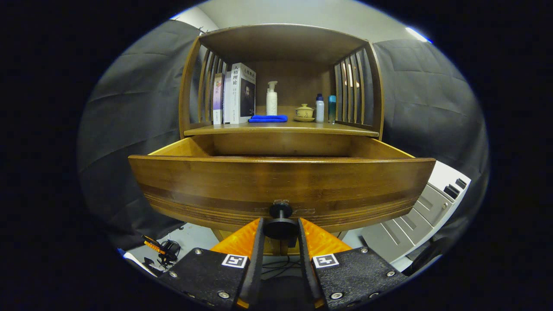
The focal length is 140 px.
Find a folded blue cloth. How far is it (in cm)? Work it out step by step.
Pixel: (268, 118)
Endpoints: (249, 119), (287, 118)
Size in the image = √((287 − 249)² + (119 − 118)²) = 38 px
Actual size ≈ 13.6 cm
Depth = focal length × actual size ÷ size in the image = 140 × 13.6 ÷ 38 = 50.1 cm
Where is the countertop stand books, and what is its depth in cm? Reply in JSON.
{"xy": [235, 95], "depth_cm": 41.1}
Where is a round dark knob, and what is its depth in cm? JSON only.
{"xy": [281, 225], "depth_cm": 11.9}
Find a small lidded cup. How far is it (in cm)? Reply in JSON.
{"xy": [304, 112], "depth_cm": 50.0}
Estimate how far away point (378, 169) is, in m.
0.138
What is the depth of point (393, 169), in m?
0.139
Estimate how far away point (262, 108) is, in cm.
60.7
